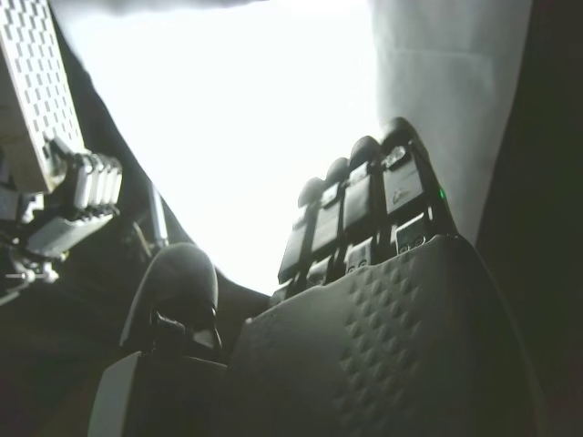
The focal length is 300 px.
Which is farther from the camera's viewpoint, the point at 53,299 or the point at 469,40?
the point at 53,299

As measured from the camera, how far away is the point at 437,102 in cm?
28.2

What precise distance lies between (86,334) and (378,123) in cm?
97.6

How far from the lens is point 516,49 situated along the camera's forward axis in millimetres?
226

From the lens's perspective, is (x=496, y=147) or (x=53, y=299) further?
(x=53, y=299)

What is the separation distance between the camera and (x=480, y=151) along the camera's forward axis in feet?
0.953

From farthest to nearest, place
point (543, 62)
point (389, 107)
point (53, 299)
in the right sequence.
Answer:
point (53, 299) → point (389, 107) → point (543, 62)

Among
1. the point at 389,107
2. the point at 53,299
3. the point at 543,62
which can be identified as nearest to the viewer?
the point at 543,62

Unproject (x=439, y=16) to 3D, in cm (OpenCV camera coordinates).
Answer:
(10.1, -17.2, 23.6)

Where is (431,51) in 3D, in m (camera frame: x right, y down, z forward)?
(0.102, -0.156, 0.256)

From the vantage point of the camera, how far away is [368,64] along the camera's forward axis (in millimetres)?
299

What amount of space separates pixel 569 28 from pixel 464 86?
76 mm

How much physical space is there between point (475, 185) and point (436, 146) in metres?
0.059

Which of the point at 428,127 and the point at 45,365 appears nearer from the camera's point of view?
the point at 428,127

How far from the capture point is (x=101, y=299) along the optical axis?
869mm

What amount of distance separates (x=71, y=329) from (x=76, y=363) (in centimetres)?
11.3

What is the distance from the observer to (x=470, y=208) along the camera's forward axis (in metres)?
0.337

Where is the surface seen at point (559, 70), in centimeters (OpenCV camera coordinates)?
(19.0, -12.5, 22.5)

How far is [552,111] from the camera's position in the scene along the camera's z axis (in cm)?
24.5

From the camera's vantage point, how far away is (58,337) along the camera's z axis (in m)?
0.788

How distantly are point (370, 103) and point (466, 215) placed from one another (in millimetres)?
167

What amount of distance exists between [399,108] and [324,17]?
0.115 metres

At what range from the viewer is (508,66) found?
9.25 inches
